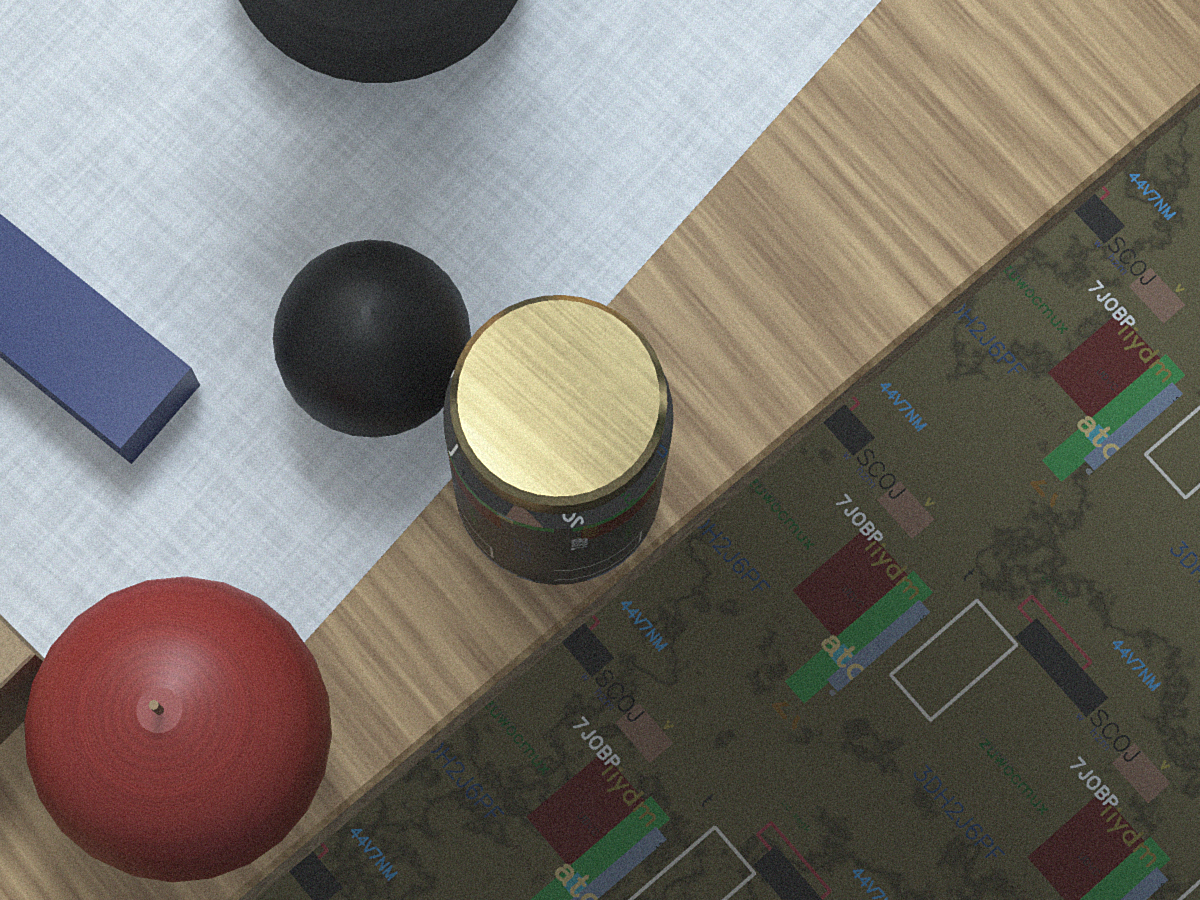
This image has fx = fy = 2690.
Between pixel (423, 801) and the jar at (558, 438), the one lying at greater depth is pixel (423, 801).
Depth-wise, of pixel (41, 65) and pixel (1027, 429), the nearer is pixel (41, 65).
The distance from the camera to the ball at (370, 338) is 74.3 cm.
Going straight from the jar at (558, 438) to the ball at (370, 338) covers 8.4 cm.
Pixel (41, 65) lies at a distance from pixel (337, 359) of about 15.3 cm.
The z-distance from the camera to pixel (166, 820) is 70.0 cm.
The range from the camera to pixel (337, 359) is 74.4 cm.
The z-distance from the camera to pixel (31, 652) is 72.8 cm.
